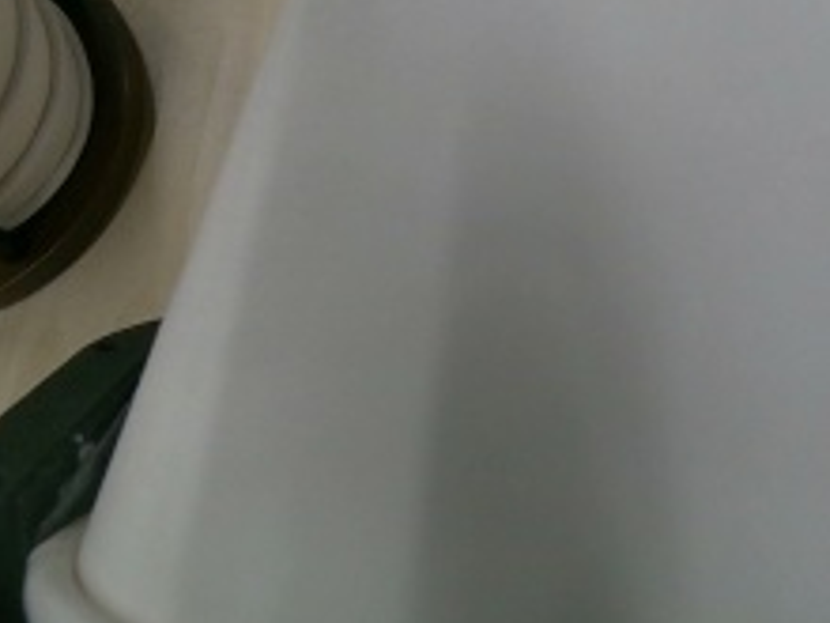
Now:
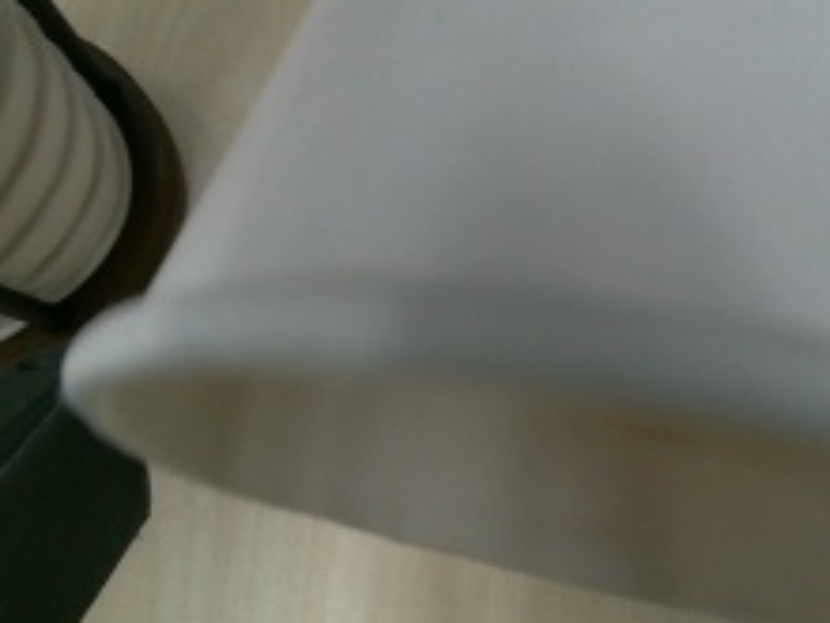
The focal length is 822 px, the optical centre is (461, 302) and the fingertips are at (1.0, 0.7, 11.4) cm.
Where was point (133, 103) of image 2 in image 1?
[95, 8]
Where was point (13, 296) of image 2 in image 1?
out of view
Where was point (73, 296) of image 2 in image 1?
[32, 221]
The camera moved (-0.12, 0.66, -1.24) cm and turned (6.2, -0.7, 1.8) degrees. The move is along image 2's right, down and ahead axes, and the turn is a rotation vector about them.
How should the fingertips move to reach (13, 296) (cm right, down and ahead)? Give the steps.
Match in image 1: out of view, so can't triangulate
Depth ~ 18.5 cm
Right of the camera = (x - centre x) * depth / focal length = (13 - 461) * 18.5 / 822 = -10.1 cm
Down from the camera = (y - centre y) * depth / focal length = (296 - 302) * 18.5 / 822 = -0.1 cm
Offset = (right, down, depth) - fingertips = (-10.1, -0.1, 18.5) - (1.0, 0.7, 11.4) = (-11.1, -0.8, 7.1) cm
Would the fingertips close on that exact spot? no
